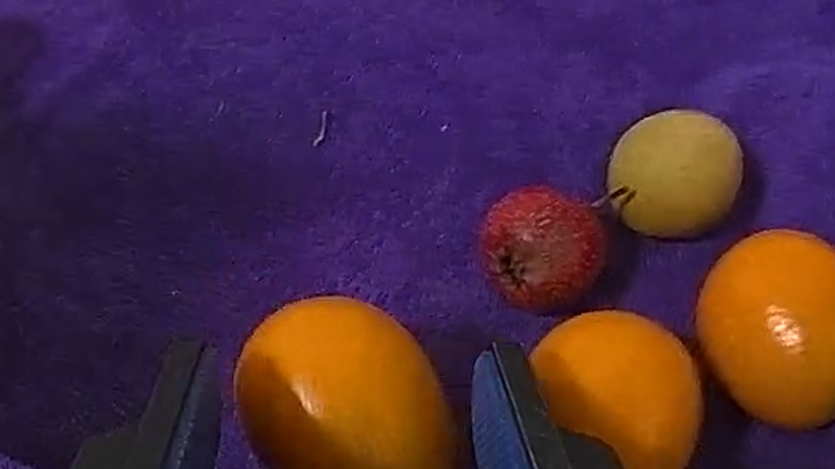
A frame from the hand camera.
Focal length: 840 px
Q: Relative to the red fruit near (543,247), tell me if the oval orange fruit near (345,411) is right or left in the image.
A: left
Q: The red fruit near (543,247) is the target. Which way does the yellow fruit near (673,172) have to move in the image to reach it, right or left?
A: left
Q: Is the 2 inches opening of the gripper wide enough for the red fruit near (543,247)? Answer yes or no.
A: yes
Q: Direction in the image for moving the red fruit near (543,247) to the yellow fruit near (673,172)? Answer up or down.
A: up
